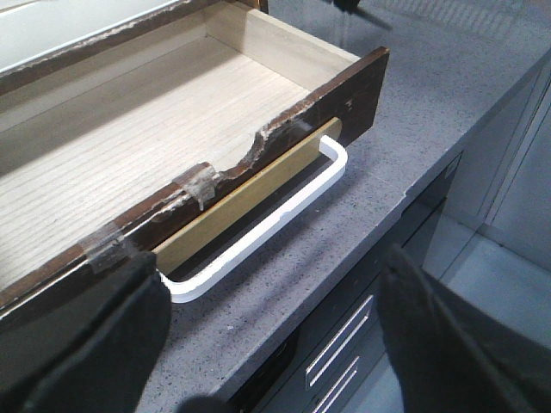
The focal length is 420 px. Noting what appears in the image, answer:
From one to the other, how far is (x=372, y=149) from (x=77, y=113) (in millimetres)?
329

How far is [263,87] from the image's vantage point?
1.338 feet

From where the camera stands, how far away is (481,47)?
0.663 m

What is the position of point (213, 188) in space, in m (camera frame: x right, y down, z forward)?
(-0.037, 0.000, 0.249)

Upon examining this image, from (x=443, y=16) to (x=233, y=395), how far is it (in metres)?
0.691

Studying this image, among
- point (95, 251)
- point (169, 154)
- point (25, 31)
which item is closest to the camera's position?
point (95, 251)

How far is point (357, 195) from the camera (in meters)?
0.469

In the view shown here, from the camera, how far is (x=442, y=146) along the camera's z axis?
51.5 centimetres

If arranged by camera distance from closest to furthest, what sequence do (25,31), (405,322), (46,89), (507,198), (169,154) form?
(405,322)
(25,31)
(169,154)
(46,89)
(507,198)

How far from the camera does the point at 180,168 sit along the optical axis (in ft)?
1.097

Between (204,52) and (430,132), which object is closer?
(204,52)

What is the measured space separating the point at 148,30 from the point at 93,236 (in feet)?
0.653

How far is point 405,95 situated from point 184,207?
0.446 m

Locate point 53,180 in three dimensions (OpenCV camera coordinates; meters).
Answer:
(-0.175, -0.006, 0.334)

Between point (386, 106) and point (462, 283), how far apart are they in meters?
0.945

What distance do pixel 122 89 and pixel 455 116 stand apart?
407 millimetres

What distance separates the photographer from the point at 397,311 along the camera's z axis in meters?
0.104

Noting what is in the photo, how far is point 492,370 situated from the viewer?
69 mm

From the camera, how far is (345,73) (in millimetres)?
307

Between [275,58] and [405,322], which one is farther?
[275,58]

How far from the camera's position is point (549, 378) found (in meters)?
0.064

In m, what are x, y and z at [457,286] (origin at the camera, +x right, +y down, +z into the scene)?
(0.558, 0.304, 1.309)

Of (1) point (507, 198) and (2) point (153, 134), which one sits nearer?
(2) point (153, 134)
